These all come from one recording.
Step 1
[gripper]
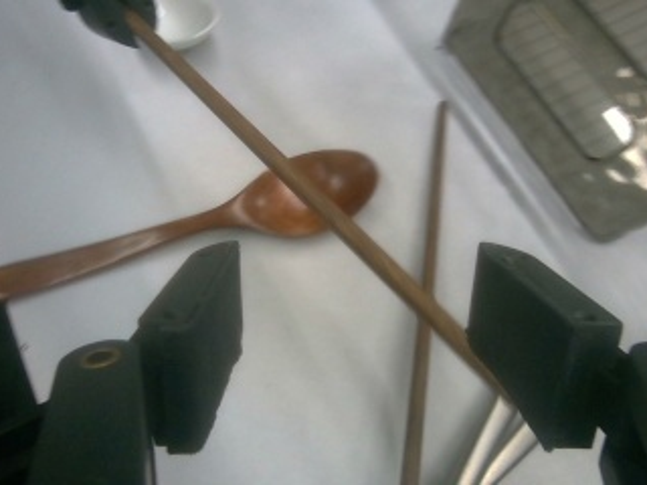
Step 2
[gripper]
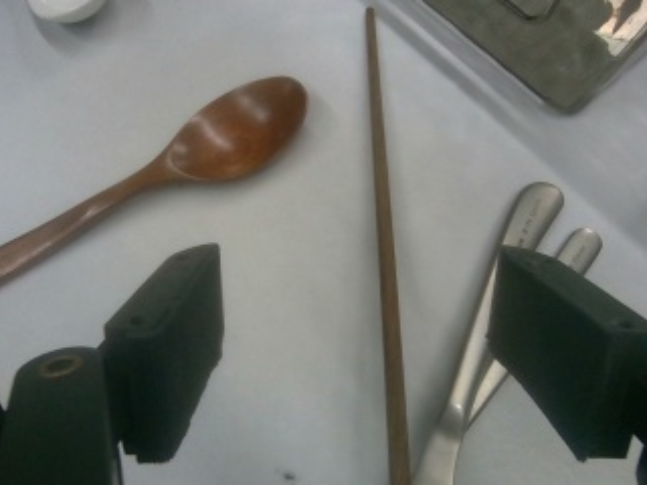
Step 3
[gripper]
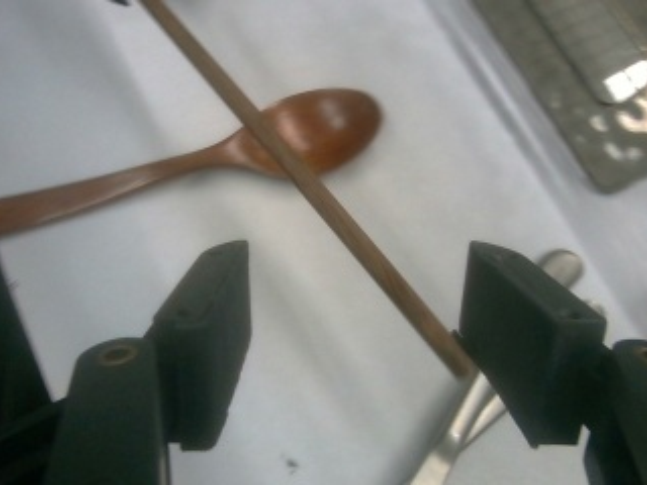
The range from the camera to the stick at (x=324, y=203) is 0.20 m.
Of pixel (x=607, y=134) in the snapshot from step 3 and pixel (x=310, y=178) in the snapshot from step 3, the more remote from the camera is pixel (x=607, y=134) in the snapshot from step 3.
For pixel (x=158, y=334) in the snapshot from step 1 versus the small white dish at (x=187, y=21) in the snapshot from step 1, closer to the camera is pixel (x=158, y=334) in the snapshot from step 1.
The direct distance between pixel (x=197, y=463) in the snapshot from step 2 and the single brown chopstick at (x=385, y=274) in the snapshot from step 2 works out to 0.10 m.
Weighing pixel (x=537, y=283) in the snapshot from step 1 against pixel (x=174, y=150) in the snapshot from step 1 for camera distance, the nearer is pixel (x=537, y=283) in the snapshot from step 1.
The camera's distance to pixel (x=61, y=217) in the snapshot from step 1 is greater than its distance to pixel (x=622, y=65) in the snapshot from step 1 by 0.04 m.
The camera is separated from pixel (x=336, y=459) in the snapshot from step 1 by 0.19 m.
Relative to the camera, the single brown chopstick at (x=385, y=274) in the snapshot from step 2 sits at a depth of 0.18 m.
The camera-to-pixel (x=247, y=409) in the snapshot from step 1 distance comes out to 0.19 m.
